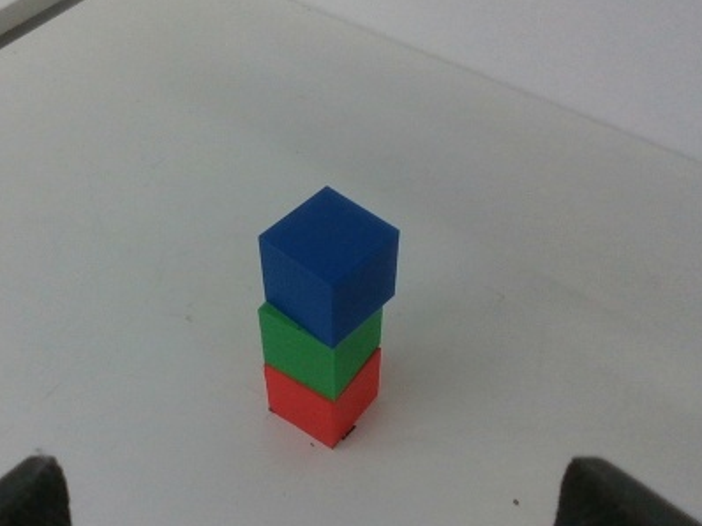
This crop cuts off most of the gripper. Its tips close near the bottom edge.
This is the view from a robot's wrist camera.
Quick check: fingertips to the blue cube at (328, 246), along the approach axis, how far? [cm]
It's 26.5 cm.
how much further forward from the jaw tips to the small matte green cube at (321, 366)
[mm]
Around 292 mm forward.
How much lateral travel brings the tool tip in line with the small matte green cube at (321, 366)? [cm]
I'd say 2.1 cm right.
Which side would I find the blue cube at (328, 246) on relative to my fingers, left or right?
Right for the blue cube at (328, 246).
